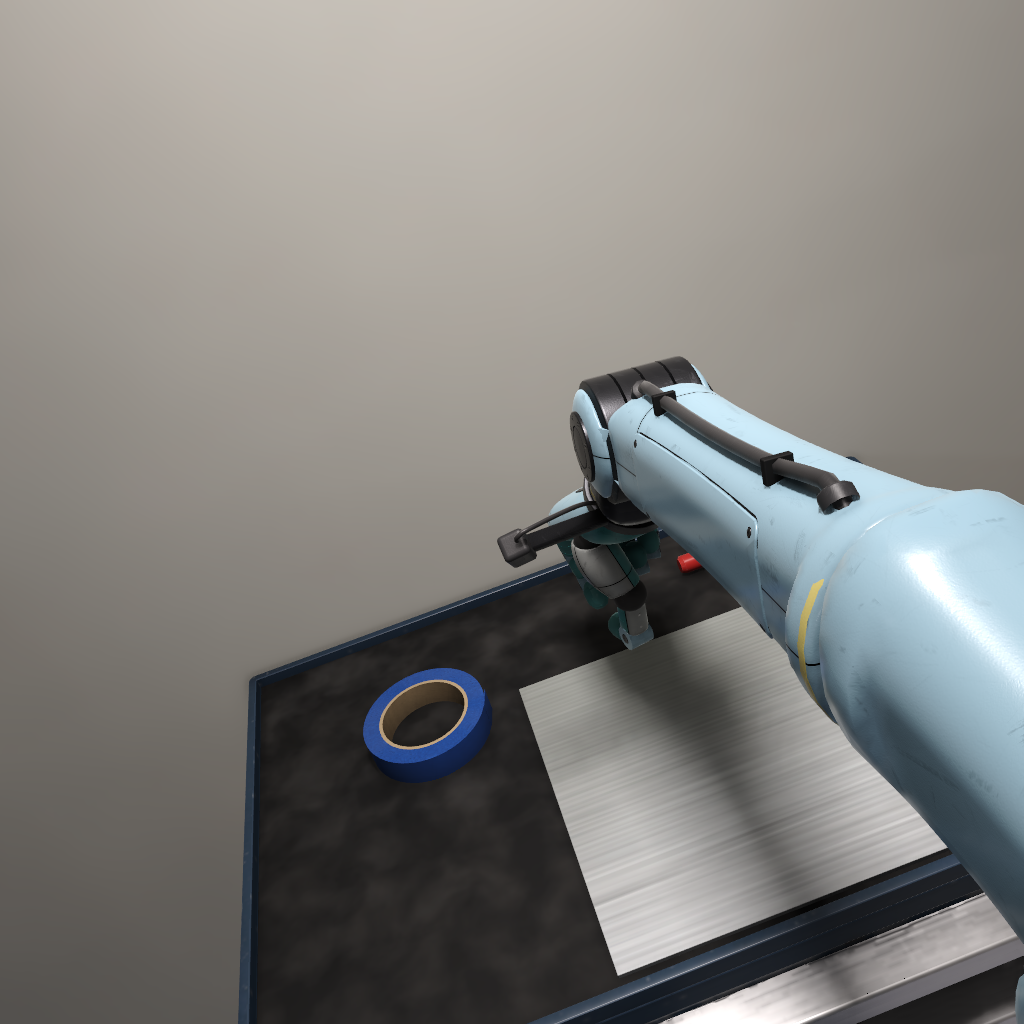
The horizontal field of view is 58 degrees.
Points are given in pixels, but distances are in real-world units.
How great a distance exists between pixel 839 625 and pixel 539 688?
1.922 feet

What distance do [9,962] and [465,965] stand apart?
73.2 cm

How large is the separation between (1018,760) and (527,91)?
26.28 inches

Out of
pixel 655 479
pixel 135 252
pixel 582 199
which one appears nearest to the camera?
pixel 655 479

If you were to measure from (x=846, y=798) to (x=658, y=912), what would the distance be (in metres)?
0.157

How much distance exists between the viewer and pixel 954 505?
26.1cm

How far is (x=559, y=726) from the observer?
784mm

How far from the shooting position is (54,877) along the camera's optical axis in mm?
1019

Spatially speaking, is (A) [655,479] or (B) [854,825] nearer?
(A) [655,479]

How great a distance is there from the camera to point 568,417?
889 mm

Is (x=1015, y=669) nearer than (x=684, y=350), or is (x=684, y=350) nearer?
(x=1015, y=669)

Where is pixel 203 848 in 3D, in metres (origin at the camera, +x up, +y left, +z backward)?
(-0.384, 0.352, -1.048)

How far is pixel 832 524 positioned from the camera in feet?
0.948

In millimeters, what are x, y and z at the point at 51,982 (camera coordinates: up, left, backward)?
(-561, 549, -1095)

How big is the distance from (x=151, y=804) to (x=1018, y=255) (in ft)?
3.506

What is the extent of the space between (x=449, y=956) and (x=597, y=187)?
0.618 meters

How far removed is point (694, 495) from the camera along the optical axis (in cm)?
39.5

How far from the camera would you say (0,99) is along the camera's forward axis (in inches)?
26.10

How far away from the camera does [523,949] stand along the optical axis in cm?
62.9

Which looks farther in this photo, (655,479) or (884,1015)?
(884,1015)

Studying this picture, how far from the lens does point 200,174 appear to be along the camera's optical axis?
71.6cm

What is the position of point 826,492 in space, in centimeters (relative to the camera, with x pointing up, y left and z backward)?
(0.6, -10.1, -29.6)

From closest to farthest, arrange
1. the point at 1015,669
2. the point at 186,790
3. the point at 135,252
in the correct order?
1. the point at 1015,669
2. the point at 135,252
3. the point at 186,790
